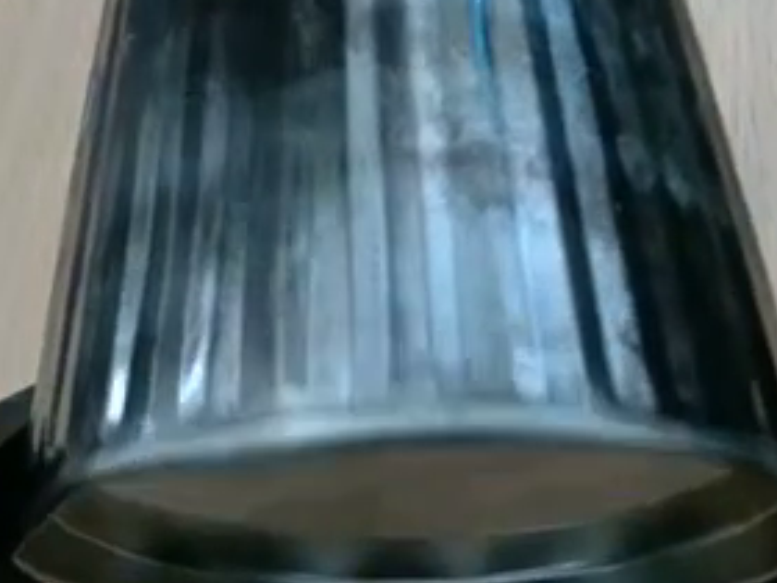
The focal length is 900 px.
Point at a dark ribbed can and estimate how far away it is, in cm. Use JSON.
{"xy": [423, 409], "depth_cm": 6.4}
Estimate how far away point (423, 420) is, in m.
0.064
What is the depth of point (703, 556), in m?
0.094
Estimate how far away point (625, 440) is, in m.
0.065
